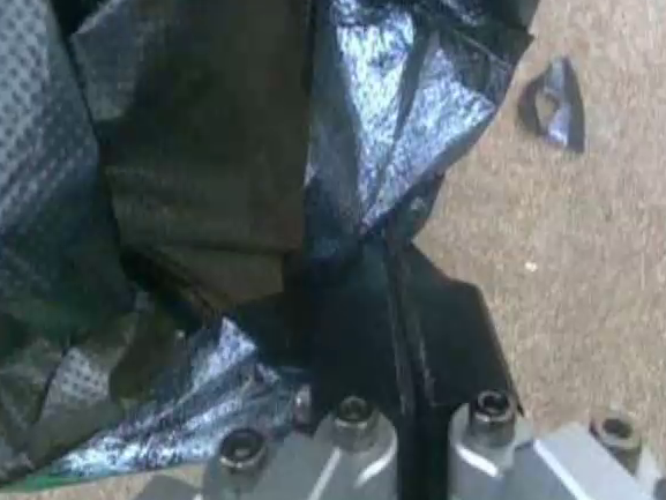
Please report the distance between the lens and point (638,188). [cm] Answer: 34.0
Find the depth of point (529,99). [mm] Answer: 362
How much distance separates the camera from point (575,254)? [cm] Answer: 33.6
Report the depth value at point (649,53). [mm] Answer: 359
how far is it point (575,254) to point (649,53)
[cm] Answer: 11.5
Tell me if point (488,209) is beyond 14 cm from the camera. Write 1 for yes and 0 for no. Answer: 1
